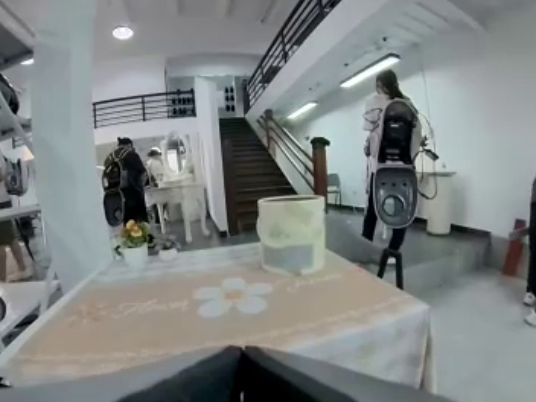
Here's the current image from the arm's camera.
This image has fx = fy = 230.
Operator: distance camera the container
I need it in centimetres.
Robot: Looks like 52.9 centimetres.
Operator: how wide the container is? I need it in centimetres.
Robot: Probably around 16.7 centimetres.
